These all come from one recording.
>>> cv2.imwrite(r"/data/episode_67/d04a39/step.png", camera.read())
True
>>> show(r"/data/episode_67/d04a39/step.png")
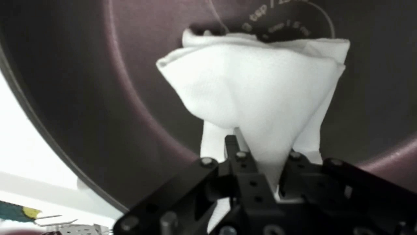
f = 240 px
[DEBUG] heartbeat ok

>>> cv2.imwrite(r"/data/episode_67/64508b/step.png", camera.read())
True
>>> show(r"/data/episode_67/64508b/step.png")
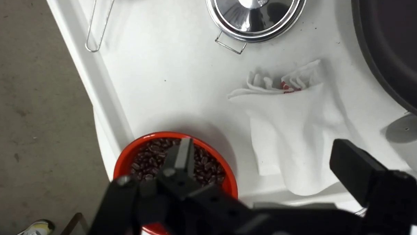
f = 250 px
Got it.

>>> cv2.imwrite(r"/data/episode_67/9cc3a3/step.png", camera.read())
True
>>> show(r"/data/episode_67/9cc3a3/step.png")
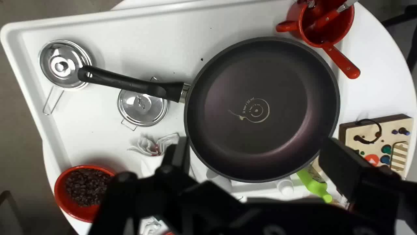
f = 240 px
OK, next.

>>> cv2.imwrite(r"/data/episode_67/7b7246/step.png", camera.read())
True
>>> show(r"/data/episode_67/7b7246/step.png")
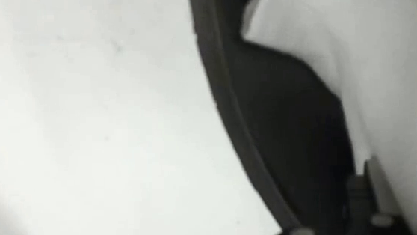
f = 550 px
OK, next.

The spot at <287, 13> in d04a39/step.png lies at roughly 15.4 centimeters from the camera.
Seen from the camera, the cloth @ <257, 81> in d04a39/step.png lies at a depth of 14.1 centimeters.
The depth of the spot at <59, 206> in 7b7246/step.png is 27.1 centimeters.
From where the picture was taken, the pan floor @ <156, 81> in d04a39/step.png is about 18.8 centimeters away.
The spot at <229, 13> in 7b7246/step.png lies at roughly 15.3 centimeters from the camera.
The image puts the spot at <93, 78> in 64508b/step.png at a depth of 34.1 centimeters.
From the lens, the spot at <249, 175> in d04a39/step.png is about 10.4 centimeters away.
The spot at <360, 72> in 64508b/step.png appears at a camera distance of 29.8 centimeters.
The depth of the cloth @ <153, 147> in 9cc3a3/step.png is 56.5 centimeters.
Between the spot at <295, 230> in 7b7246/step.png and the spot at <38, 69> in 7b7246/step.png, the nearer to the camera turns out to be the spot at <295, 230> in 7b7246/step.png.
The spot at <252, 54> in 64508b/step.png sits 31.4 centimeters from the camera.
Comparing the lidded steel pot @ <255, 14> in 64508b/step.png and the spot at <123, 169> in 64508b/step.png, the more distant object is the spot at <123, 169> in 64508b/step.png.
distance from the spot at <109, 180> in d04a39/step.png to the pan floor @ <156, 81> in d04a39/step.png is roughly 8.1 centimeters
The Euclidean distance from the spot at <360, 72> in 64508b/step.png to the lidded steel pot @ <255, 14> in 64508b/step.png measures 14.3 centimeters.
